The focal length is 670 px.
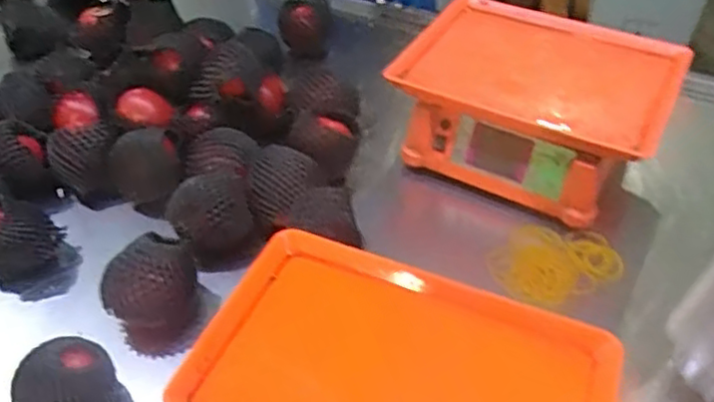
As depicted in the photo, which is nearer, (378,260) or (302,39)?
(378,260)

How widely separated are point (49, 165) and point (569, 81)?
25.37 inches

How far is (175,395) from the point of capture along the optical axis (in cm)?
46.4

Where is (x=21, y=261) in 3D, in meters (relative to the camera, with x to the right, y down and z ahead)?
(-0.358, 0.065, 0.708)

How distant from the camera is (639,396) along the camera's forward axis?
62.1 cm

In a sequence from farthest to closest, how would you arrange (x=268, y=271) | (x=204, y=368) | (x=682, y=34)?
(x=682, y=34)
(x=268, y=271)
(x=204, y=368)

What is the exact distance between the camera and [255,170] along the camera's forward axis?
756 mm

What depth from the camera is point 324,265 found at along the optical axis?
22.17 inches

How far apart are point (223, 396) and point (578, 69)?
0.594m

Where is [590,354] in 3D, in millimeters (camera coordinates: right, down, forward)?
(174, 114, 501)

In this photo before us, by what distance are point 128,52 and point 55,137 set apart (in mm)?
139

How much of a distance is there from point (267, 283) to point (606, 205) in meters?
0.467

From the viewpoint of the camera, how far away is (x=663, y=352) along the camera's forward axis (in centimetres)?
65.0

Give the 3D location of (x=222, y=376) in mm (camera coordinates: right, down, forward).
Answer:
(-99, 129, 492)

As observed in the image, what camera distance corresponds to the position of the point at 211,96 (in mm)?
824

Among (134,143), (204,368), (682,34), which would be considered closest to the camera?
(204,368)

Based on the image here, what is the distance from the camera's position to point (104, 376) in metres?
0.556

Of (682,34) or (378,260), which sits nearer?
(378,260)

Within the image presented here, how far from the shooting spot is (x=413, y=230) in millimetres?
842

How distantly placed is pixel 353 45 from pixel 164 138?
42.9 centimetres

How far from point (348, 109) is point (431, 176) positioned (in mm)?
136

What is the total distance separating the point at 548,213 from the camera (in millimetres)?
761

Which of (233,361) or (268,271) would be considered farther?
(268,271)
